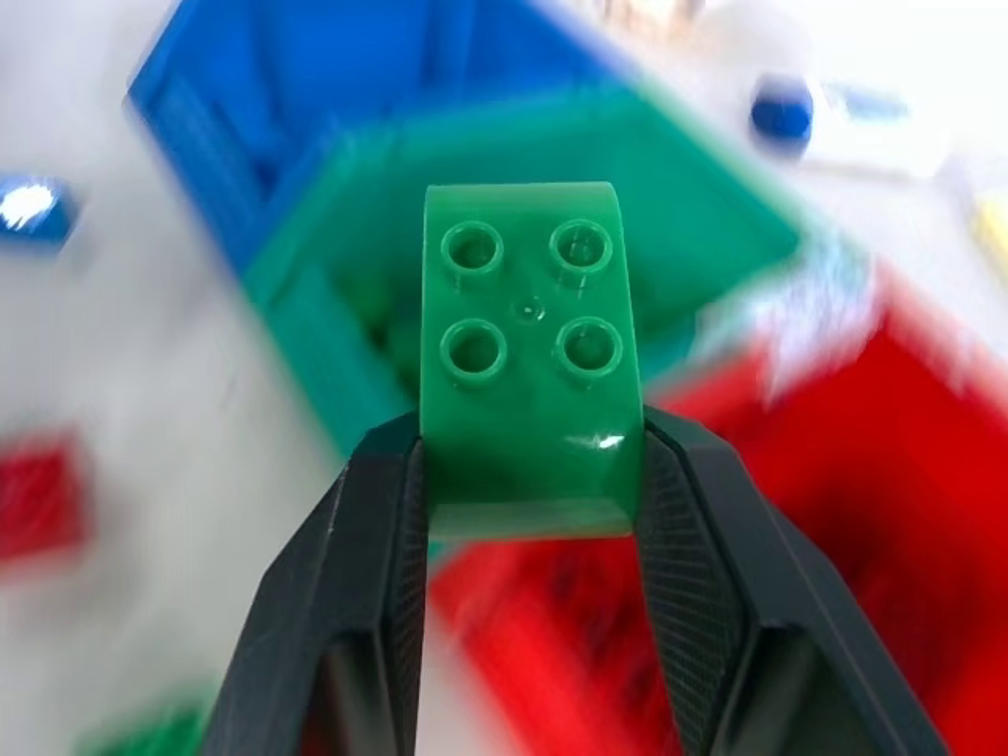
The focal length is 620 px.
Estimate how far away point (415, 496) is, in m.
0.07
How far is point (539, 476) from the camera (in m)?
0.09
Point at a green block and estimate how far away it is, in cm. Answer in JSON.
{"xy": [529, 378], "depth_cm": 8.8}
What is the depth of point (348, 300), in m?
0.21
